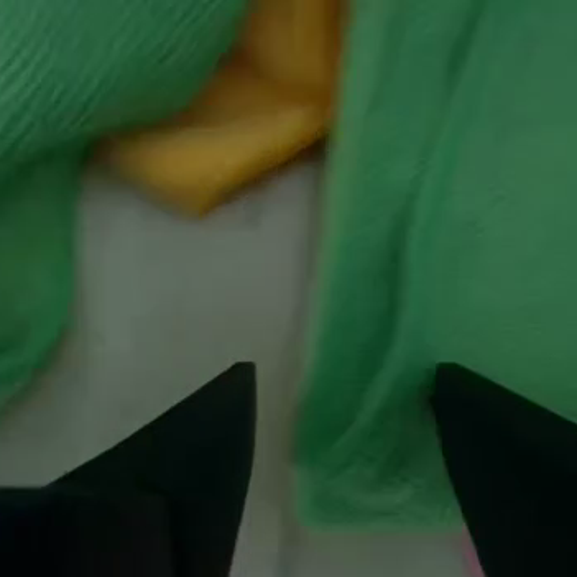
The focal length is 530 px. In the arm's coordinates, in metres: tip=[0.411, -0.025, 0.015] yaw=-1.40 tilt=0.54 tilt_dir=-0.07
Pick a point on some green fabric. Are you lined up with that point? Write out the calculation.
Green fabric: at (561, 161)
Where the gripper would land: (357, 392)
Error right in the image ≈ 0.043 m
Error up in the image ≈ 0.048 m
Image right, in the arm's axes = (cos(yaw), sin(yaw)) = (cos(-1.40), sin(-1.40)) = (0.170, -0.985)
Image up, in the arm's axes = (-sin(yaw), cos(yaw)) = (0.985, 0.170)
Move = error right · image right + error up · image up = 0.043 · (0.170, -0.985) + 0.048 · (0.985, 0.170) = (0.055, -0.034) m
Target = tip + move = (0.411, -0.025) + (0.055, -0.034) = (0.466, -0.059) m
Length of the move = √(0.055² + (-0.034)²) = 0.065 m
Lined up (within 0.02 m)? 0.065 ≥ 0.02, so no
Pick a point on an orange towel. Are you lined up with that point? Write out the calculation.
Orange towel: at (258, 114)
Where the gripper would land: (357, 392)
Error right in the image ≈ -0.021 m
Error up in the image ≈ 0.063 m
Image right, in the arm's axes = (cos(yaw), sin(yaw)) = (cos(-1.40), sin(-1.40)) = (0.170, -0.985)
Image up, in the arm's axes = (-sin(yaw), cos(yaw)) = (0.985, 0.170)
Move = error right · image right + error up · image up = -0.021 · (0.170, -0.985) + 0.063 · (0.985, 0.170) = (0.058, 0.031) m
Target = tip + move = (0.411, -0.025) + (0.058, 0.031) = (0.469, 0.006) m
Length of the move = √(0.058² + 0.031²) = 0.066 m
Lined up (within 0.02 m)? 0.066 ≥ 0.02, so no
